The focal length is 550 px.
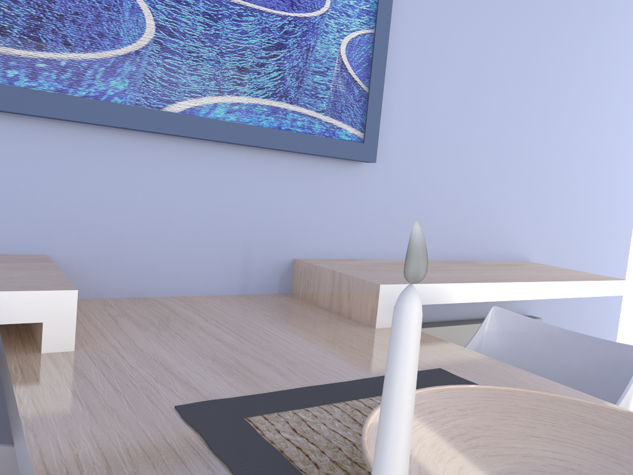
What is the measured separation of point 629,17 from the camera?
9.13 feet

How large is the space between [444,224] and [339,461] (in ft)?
5.34

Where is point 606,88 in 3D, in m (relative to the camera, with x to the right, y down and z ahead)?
(1.45, -0.75, 2.75)

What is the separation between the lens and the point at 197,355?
113 cm

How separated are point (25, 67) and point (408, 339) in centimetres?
134

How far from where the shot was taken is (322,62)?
5.77 ft

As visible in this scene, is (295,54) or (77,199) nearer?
(77,199)

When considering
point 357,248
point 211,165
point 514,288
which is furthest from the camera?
point 357,248

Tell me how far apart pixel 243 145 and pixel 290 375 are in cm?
84

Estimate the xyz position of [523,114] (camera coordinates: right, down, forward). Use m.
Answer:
(0.92, -0.54, 2.43)

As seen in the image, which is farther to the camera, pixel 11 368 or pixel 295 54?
pixel 295 54

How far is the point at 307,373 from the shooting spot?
1077 millimetres

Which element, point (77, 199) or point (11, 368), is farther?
point (77, 199)

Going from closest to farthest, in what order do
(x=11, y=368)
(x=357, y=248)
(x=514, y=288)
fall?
(x=11, y=368) < (x=514, y=288) < (x=357, y=248)

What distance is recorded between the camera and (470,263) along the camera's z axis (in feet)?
7.44

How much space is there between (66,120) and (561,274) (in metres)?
1.83

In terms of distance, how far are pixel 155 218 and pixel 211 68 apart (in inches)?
18.0

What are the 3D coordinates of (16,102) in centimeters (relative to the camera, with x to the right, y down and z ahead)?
(-72, -32, 131)

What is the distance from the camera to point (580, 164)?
8.89 feet

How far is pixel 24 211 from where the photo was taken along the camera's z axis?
4.63 ft

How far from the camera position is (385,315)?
151cm

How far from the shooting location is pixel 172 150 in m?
1.60

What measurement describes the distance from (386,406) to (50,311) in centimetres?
92
